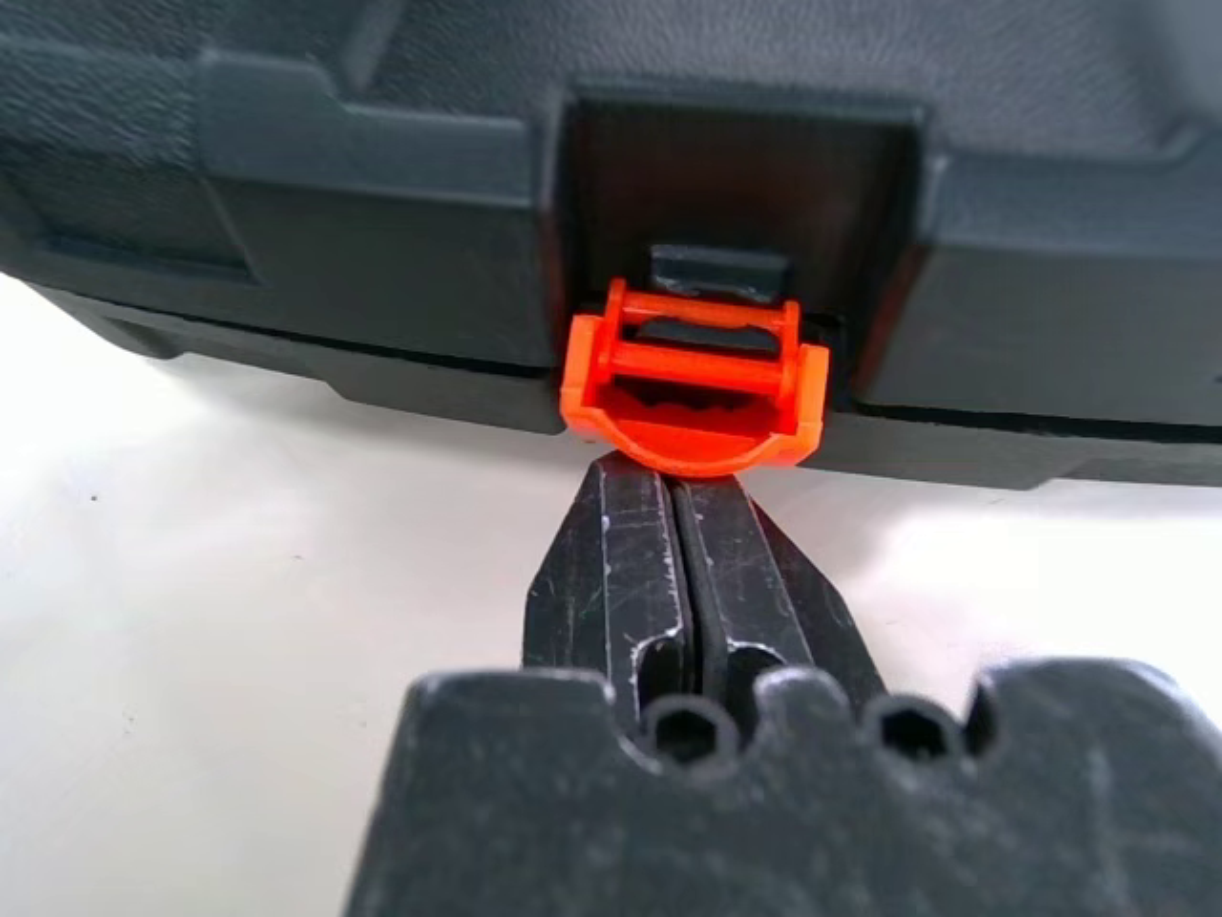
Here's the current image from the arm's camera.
How far away from the viewer does the orange latch at (690, 409) sit (mm)? Just the number.
83
Is the orange latch at (690, 409)'s width bigger than 8mm?
yes
Please, the length of the orange latch at (690, 409) (mm)? Just the number.
26
